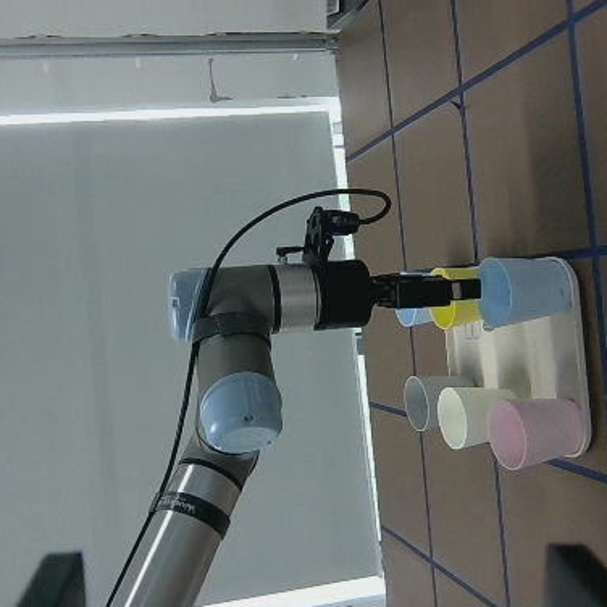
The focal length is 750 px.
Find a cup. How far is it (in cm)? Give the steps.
Position in the image: (530, 431)
Edge pixels: (490, 435), (585, 432)
Size in the image = √((585 - 490)² + (435 - 432)²) = 95 px
Real size ≈ 10.0 cm
Distance = focal length × real size / size in the image = 750 × 10.0 / 95 = 78.9 cm
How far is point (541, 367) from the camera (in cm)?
87.9
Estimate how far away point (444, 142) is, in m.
1.068
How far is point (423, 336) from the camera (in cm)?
119.6
